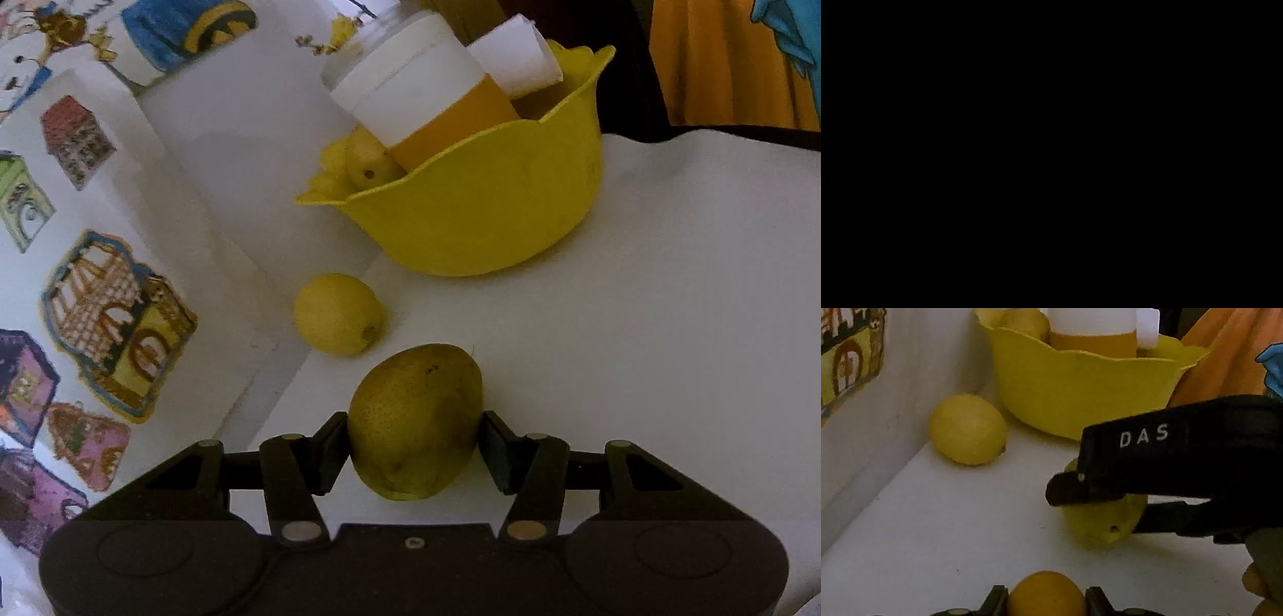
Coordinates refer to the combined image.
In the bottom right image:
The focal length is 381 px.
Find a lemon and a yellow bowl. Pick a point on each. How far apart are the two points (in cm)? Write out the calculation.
Lemon: at (969, 429), depth ~ 27.1 cm
Yellow bowl: at (1079, 395), depth ~ 29.1 cm
Difference across the image ~ 8.8 cm
Depth difference = 29.1 - 27.1 = 2.0 cm
Total distance = sqrt(difference across the image**2 + depth difference**2) = sqrt(8.8**2 + 2.0**2) = 9.0 cm
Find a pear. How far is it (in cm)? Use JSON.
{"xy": [1105, 525], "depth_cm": 20.6}
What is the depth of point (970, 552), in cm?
22.4
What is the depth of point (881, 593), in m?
0.19
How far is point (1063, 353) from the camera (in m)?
0.26
